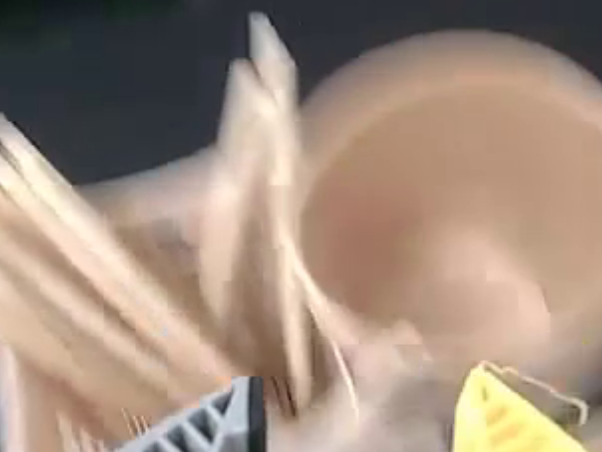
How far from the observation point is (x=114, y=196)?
394 mm

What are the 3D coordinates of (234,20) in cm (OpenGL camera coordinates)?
(-3.2, 9.8, -43.4)

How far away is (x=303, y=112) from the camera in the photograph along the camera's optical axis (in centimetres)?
40.9

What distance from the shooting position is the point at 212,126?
40.8 centimetres

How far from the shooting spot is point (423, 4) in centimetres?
43.1

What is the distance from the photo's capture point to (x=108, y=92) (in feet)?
1.376

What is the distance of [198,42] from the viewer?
1.406 ft

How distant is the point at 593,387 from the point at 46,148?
25.3cm

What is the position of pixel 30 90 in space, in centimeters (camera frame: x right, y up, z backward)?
(-12.5, 6.3, -42.2)

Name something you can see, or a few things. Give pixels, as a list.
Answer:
- cups [475, 200]

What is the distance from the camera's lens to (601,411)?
1.129 feet

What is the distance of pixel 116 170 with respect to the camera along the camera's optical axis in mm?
401
